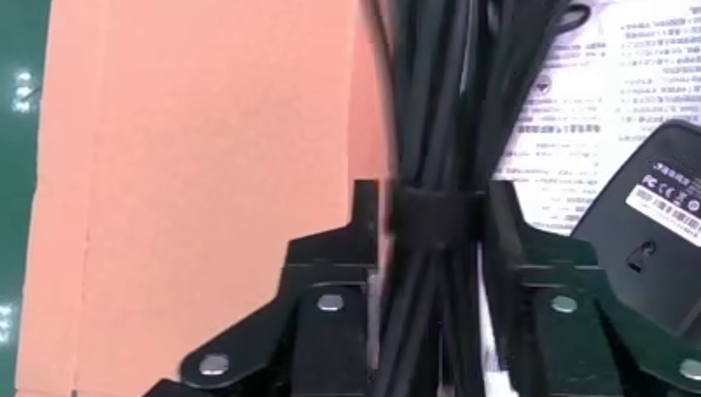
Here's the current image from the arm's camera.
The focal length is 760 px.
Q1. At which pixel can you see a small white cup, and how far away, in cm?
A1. not visible

